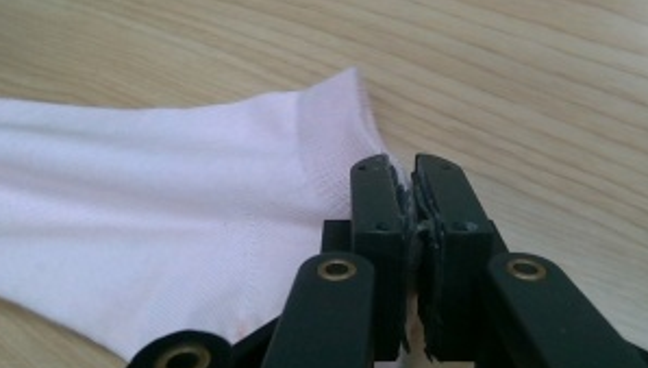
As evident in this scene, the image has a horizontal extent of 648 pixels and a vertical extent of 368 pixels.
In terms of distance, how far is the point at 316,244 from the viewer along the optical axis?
9.8 cm

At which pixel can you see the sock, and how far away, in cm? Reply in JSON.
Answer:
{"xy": [122, 203], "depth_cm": 13.5}

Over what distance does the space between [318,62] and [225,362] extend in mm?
110

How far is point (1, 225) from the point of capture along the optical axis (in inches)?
5.76

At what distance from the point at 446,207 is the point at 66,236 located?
11.0 centimetres

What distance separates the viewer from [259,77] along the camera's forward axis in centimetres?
15.3

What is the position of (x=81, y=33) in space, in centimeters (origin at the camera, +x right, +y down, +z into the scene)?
(-9.2, -5.7, 18.6)

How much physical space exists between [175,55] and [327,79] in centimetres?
5.8

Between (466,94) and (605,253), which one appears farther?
(466,94)

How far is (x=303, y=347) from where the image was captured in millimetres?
57

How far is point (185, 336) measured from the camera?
2.42 inches

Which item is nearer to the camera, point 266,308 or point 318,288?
point 318,288

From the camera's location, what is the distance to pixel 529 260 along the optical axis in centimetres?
7.1

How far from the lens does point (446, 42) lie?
14.1 centimetres

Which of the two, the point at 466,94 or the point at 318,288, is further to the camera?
the point at 466,94

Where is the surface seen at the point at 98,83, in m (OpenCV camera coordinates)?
(-0.078, -0.035, 0.170)

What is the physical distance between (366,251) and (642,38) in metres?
0.110

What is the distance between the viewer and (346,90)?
13.1 cm
